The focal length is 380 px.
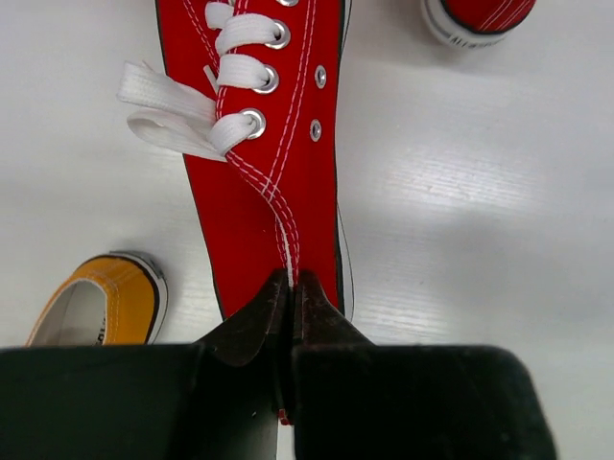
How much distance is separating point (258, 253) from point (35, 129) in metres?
0.230

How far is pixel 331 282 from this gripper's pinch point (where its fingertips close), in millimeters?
18

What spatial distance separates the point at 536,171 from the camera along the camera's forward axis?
0.907ft

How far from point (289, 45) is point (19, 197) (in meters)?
0.253

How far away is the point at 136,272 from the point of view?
248mm

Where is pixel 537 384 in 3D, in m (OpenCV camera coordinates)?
(0.181, 0.119, 0.295)

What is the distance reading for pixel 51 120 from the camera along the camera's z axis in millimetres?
269

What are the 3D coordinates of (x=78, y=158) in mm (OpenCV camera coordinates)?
(-170, -56, 272)

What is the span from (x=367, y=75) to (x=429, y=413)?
0.272m

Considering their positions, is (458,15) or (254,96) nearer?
(254,96)

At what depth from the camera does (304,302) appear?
10.5 cm

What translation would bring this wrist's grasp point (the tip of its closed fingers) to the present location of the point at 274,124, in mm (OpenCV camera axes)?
(-6, -55, -17)

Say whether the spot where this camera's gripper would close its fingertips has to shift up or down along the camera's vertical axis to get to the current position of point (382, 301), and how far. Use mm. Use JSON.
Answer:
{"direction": "down", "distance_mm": 34}

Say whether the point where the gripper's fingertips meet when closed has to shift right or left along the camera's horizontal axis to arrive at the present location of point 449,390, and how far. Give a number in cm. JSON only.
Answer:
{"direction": "right", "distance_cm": 1.8}

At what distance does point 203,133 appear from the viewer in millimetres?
133

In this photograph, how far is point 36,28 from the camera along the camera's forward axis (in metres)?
0.262

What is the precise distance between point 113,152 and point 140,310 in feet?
0.387

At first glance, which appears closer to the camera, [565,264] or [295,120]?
[295,120]

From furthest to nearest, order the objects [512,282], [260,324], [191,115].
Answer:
1. [512,282]
2. [191,115]
3. [260,324]

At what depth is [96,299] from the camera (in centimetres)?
24.4

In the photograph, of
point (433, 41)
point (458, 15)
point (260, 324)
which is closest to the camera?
point (260, 324)

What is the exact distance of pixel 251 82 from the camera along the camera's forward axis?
5.06 inches

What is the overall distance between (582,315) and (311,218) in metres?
0.265

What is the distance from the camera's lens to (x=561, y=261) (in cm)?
28.4

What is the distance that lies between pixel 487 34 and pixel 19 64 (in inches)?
12.50

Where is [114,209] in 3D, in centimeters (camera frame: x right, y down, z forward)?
(-14.5, -1.9, 27.7)
